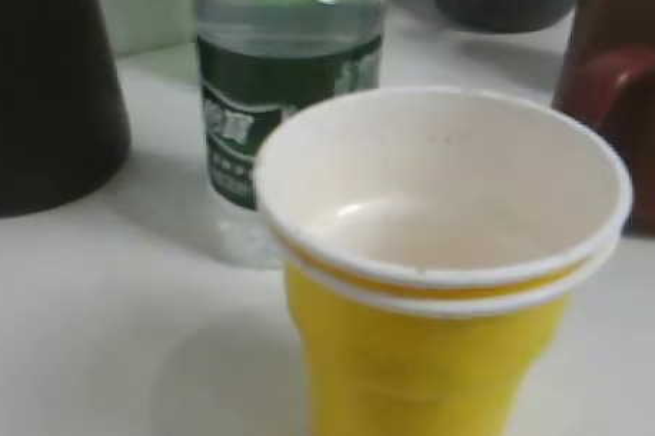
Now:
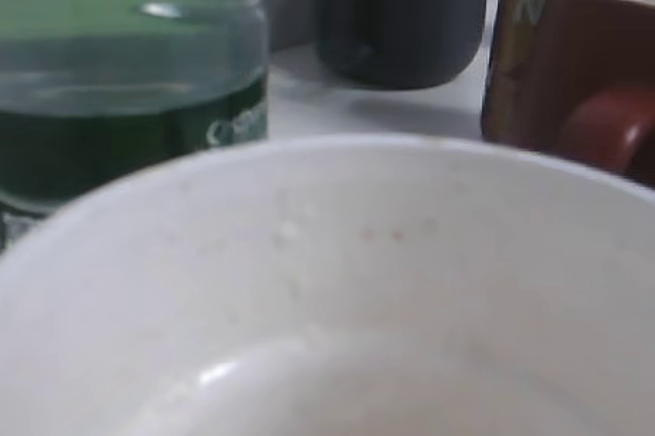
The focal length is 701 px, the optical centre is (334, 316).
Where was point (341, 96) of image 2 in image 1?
[452, 36]
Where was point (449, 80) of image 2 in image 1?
[545, 27]
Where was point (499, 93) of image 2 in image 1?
[577, 41]
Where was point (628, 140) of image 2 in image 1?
[619, 81]
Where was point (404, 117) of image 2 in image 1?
[500, 57]
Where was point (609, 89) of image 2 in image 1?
[621, 47]
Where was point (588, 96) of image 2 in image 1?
[610, 51]
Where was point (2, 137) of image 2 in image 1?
[229, 66]
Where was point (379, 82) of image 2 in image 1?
[485, 25]
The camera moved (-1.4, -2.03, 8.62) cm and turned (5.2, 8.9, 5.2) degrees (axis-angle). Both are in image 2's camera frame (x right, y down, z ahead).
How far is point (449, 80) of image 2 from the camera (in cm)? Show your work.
Same point in image 1: (545, 27)
Lens distortion: small
Without the rotation = (545, 27) rotated by (-5.2, -8.9, -5.2) degrees = (404, 95)
Shift in x = 404 - 449 = -45 px
Pixels from centre = 404 - 334 = 70 px
Depth = (focal length * move right - pixels from centre * move ahead) / shift = (701 * (-1.4) - 70 * 8.62) / (-45) = (-981.4 - 603.4) / (-45) = -1584.8 / (-45) = 35.2 cm
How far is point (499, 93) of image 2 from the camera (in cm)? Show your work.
Same point in image 1: (577, 41)
Lens distortion: small
Without the rotation = (577, 41) rotated by (-5.2, -8.9, -5.2) degrees = (434, 106)
Shift in x = 434 - 499 = -65 px
Pixels from centre = 434 - 334 = 100 px
Depth = (focal length * move right - pixels from centre * move ahead) / shift = (701 * (-1.4) - 100 * 8.62) / (-65) = (-981.4 - 862) / (-65) = -1843.4 / (-65) = 28.4 cm
